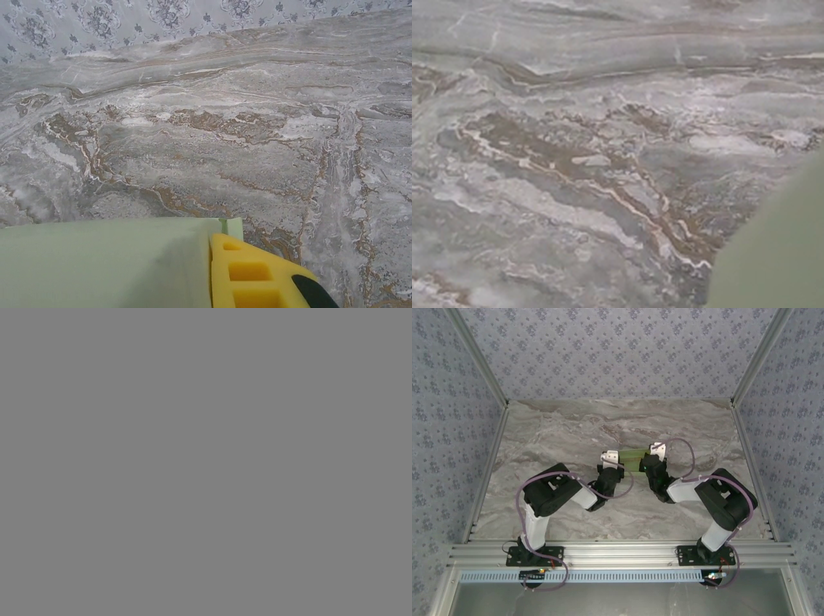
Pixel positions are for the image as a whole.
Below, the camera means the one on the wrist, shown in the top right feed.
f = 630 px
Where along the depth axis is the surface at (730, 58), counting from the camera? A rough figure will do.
36 cm
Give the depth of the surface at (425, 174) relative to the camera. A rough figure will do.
27 cm
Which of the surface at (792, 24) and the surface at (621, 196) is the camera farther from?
the surface at (792, 24)
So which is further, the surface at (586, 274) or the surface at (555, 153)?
the surface at (555, 153)
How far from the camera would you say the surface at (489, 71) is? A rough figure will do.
34 cm
